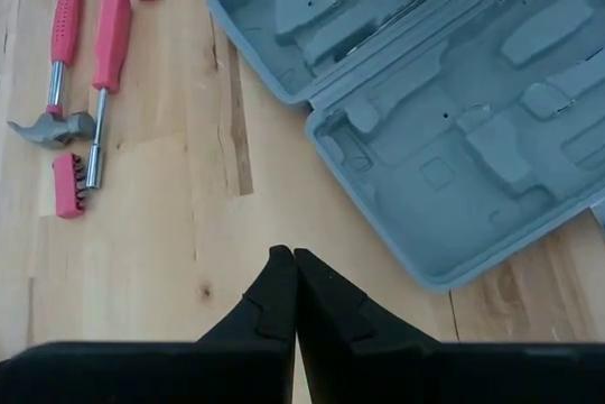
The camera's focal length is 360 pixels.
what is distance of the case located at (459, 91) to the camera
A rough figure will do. 8 inches.
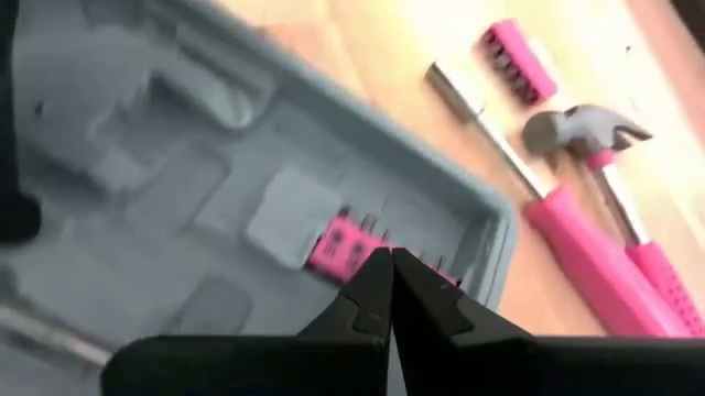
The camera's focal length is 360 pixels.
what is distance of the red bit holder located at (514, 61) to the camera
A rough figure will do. 8 inches.
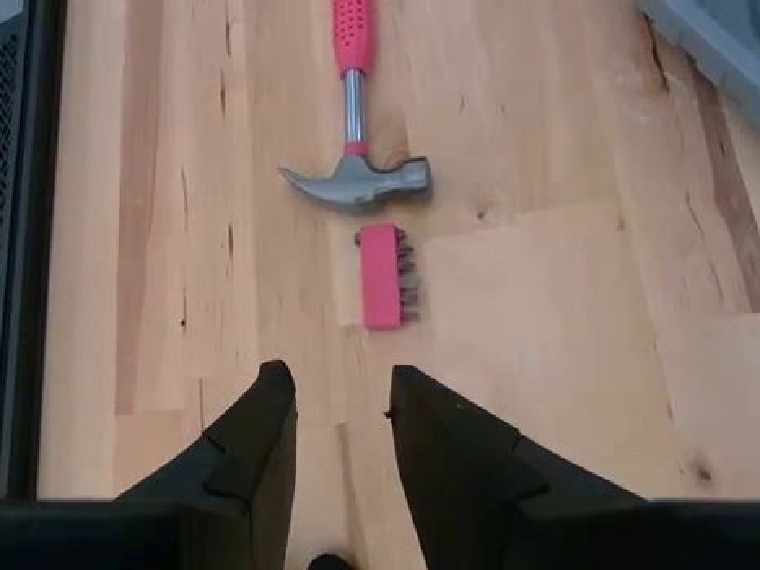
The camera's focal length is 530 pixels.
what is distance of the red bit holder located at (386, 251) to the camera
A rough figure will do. 10 inches.
